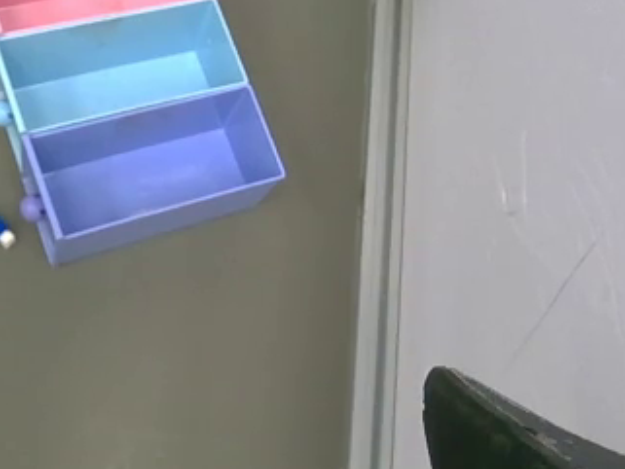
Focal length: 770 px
Which of point (x=139, y=427) and point (x=106, y=4) is at the greater distance from the camera? point (x=106, y=4)
how far is point (x=532, y=98) from point (x=139, y=427) in real life 35.0 centimeters
What is the depth value of point (x=244, y=401)? 55.3 centimeters
Would you say point (x=195, y=275) lies more than 20 centimeters from where the camera is? yes
